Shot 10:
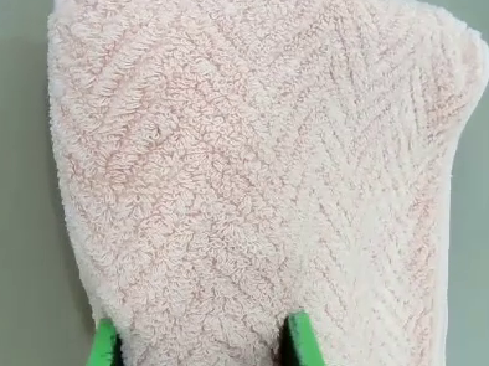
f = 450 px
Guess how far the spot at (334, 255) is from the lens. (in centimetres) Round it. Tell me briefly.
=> The depth at the spot at (334, 255) is 16 centimetres.
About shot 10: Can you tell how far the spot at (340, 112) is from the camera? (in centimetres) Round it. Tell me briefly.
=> The depth at the spot at (340, 112) is 15 centimetres.
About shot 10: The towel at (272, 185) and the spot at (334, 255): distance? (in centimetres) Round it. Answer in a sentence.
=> The towel at (272, 185) and the spot at (334, 255) are 4 centimetres apart.
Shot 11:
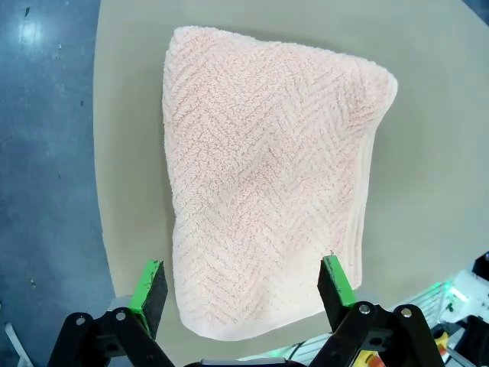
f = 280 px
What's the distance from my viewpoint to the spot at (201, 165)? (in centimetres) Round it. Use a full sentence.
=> The distance from the camera to the spot at (201, 165) comes out to 19 centimetres.
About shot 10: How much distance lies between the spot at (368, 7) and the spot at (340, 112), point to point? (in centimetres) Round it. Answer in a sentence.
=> In the real scene, the spot at (368, 7) and the spot at (340, 112) are separated by 4 centimetres, point to point.
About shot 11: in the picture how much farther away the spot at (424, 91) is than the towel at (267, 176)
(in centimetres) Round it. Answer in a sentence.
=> The offset in depth of the spot at (424, 91) relative to the towel at (267, 176) is 12 centimetres.
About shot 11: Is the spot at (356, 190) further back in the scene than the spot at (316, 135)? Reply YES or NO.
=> YES
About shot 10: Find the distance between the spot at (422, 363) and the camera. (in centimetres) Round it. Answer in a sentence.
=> Looking through the camera, the spot at (422, 363) is about 20 centimetres away.
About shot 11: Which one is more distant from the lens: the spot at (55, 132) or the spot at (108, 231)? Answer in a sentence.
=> Comparing how far the spot at (55, 132) and the spot at (108, 231) are from the camera, the farther is the spot at (55, 132).
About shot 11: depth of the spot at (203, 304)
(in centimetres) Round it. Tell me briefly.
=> The spot at (203, 304) is at a depth of 21 centimetres.
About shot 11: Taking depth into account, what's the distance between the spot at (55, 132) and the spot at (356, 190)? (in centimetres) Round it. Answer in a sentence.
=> The spot at (55, 132) and the spot at (356, 190) are 102 centimetres apart.
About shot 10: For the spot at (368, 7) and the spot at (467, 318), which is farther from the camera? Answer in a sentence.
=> Checking the spot at (368, 7) against the spot at (467, 318), the farther from the camera turns out to be the spot at (467, 318).
